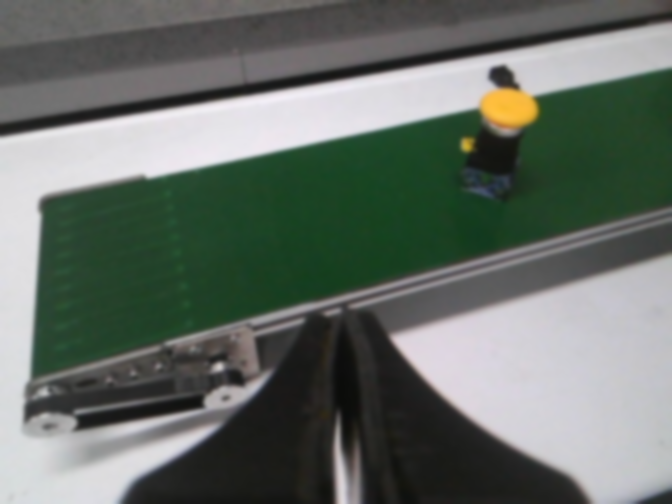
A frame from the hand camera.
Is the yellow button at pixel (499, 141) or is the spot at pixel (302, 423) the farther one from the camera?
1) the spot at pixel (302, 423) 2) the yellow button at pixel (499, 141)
2) the yellow button at pixel (499, 141)
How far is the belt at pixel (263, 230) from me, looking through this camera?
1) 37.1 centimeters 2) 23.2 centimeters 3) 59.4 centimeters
1) 37.1 centimeters
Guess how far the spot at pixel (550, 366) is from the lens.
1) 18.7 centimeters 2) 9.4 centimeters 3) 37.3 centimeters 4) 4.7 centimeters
3) 37.3 centimeters
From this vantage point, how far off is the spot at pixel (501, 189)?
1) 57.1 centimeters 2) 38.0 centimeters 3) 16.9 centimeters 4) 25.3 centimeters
2) 38.0 centimeters
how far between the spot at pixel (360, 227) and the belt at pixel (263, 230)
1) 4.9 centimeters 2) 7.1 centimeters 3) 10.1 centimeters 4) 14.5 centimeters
2) 7.1 centimeters
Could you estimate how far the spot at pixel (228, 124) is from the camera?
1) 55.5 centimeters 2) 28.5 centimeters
1) 55.5 centimeters
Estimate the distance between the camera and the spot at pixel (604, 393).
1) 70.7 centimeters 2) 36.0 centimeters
2) 36.0 centimeters
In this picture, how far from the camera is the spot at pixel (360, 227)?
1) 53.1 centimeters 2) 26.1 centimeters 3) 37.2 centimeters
3) 37.2 centimeters
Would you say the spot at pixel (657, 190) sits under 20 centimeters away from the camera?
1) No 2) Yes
1) No
